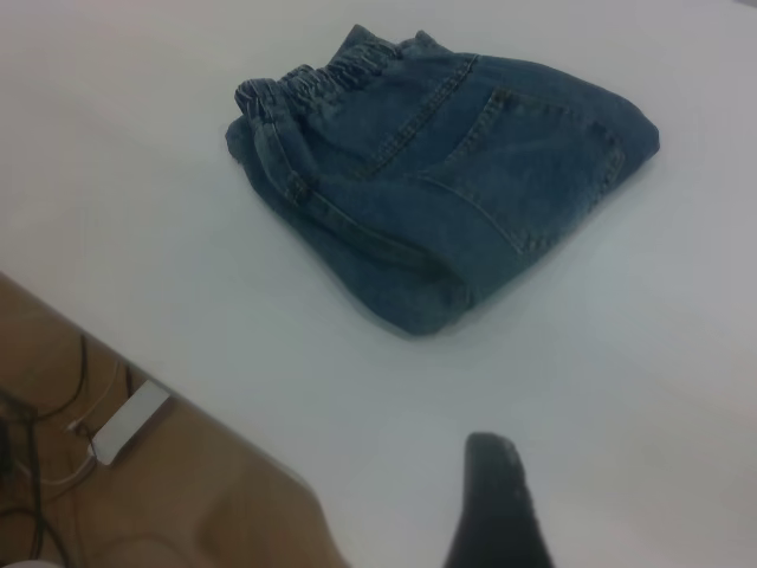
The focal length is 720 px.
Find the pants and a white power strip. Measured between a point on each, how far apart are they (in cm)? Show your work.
Pants: pixel (450, 179), depth: about 49.8 cm
White power strip: pixel (129, 423), depth: about 149.5 cm
Gap across the image: about 65.6 cm
Depth gap = 149.5 - 49.8 = 99.7 cm
Total distance = sqrt(gap across the image^2 + depth gap^2) = sqrt(65.6^2 + 99.7^2) = 119.3 cm
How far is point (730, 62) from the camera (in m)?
0.625
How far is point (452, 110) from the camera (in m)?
0.545
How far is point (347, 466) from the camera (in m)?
0.457
